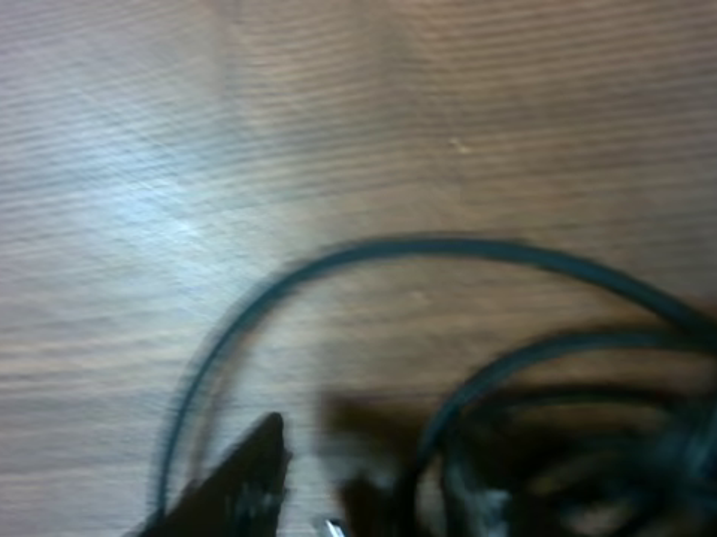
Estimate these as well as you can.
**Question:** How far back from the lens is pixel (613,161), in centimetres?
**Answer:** ~9.6 centimetres

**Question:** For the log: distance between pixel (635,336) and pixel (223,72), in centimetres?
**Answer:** ~10.5 centimetres

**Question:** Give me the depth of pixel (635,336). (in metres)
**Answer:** ~0.096 metres

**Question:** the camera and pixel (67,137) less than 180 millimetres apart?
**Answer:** yes

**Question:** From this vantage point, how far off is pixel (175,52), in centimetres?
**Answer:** ~11.1 centimetres

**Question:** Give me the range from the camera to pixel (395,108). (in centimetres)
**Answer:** ~10.3 centimetres

